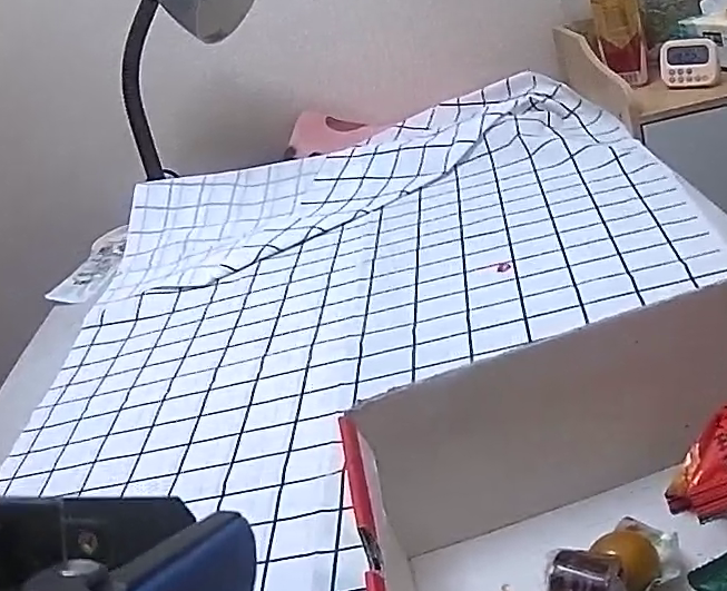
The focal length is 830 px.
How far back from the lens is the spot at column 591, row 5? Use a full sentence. The photo places the spot at column 591, row 5 at a depth of 105.8 cm.
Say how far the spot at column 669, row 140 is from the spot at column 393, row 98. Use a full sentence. The 3D distance between the spot at column 669, row 140 and the spot at column 393, row 98 comes to 47.9 cm.
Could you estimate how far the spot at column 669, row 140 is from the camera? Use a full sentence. From the lens, the spot at column 669, row 140 is about 97.4 cm away.
